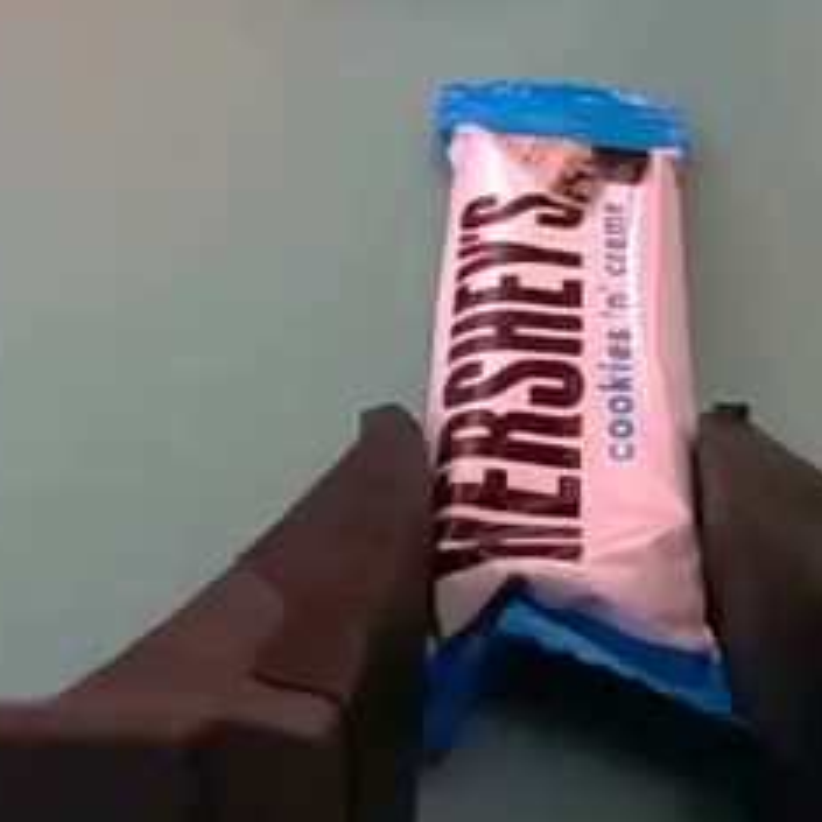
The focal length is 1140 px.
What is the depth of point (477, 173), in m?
0.119
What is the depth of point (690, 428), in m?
0.105
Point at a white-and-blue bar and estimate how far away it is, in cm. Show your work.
Pixel: (564, 417)
Opposite edges: (428, 423), (689, 402)
Span in pixels = √((689 − 428)² + (423 − 402)²) = 262 px
True span ≈ 2.3 cm
Depth = focal length × true span ÷ span in pixels = 1140 × 2.3 ÷ 262 = 10.0 cm
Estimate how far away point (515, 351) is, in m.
0.103
